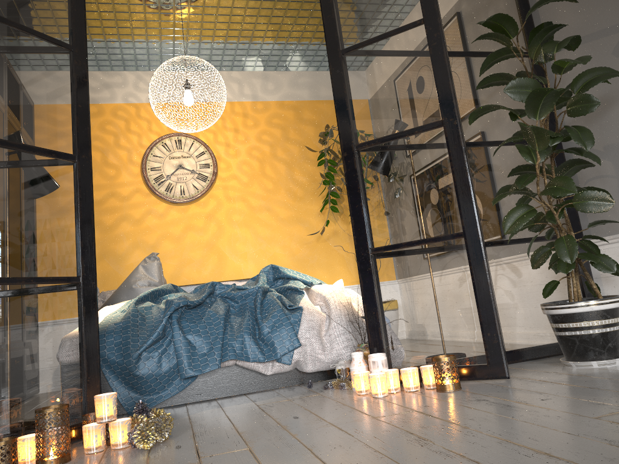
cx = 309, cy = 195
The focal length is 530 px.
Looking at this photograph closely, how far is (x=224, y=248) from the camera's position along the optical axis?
5234 millimetres

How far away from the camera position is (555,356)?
2.89 metres

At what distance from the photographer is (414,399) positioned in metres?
2.18

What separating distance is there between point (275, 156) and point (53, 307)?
3572mm

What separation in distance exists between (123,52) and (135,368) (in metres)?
3.34

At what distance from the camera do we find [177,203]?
5.19 meters

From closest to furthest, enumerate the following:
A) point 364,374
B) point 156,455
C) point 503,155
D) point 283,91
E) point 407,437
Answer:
point 407,437 < point 156,455 < point 364,374 < point 503,155 < point 283,91

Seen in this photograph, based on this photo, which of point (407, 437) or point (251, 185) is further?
point (251, 185)

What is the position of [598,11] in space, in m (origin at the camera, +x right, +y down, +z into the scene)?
(1.57, -1.00, 2.91)

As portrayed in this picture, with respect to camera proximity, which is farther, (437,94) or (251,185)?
(251,185)

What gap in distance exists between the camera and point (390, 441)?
1.58m

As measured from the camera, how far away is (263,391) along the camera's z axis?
2949mm

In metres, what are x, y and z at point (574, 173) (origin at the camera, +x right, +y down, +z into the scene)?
(1.40, -0.12, 2.82)

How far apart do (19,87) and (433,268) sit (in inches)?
79.4

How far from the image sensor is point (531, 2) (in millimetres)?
3406

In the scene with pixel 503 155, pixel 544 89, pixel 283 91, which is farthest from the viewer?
pixel 283 91

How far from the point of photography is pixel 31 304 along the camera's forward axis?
2.12m

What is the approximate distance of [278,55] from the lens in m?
5.48

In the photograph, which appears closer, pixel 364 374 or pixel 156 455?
pixel 156 455

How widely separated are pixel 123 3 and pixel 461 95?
9.21 feet

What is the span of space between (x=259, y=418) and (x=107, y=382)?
1018 millimetres

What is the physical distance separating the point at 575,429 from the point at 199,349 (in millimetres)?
1882

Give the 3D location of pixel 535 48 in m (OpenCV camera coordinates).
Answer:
(1.13, -0.73, 2.67)
